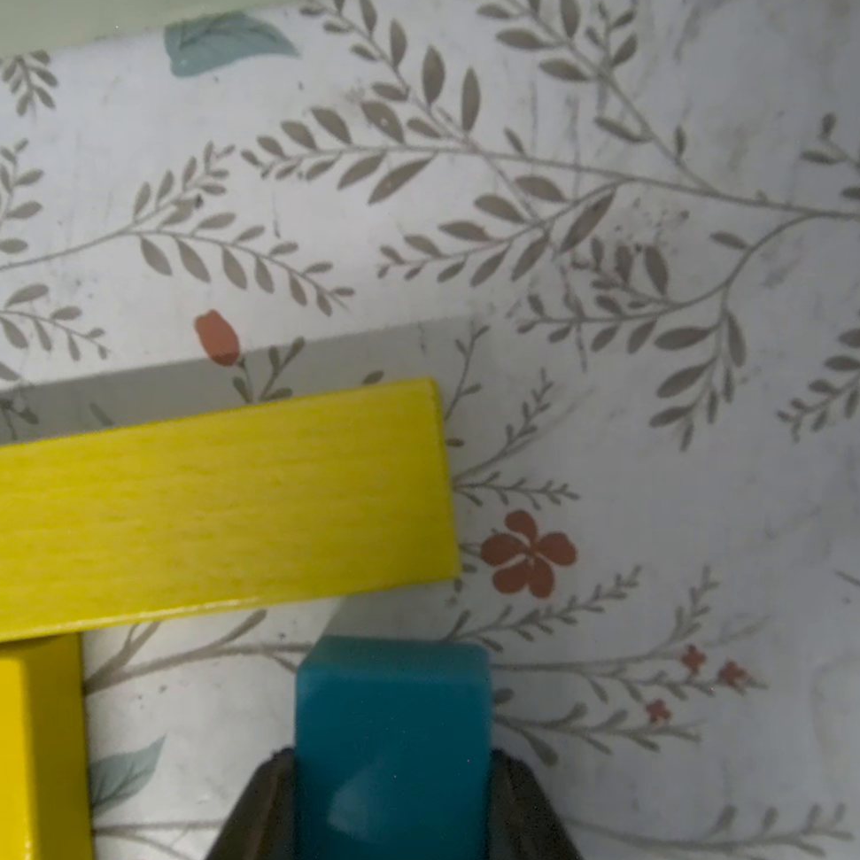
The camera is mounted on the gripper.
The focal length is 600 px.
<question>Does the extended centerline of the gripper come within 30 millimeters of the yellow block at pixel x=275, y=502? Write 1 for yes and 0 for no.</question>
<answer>0</answer>
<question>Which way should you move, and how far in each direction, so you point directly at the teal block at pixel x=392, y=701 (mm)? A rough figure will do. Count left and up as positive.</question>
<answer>[1, 23]</answer>
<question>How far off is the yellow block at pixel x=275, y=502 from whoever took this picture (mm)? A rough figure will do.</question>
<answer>90</answer>
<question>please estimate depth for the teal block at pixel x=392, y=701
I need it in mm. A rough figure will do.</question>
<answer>82</answer>
